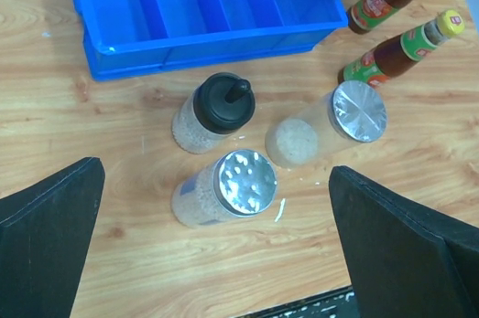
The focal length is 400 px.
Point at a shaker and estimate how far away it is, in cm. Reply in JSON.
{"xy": [229, 193], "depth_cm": 33.2}
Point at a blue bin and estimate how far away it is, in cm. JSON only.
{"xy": [180, 5], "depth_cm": 54.9}
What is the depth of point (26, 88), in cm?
44.3
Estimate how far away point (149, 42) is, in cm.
41.8
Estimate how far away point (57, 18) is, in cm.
48.1
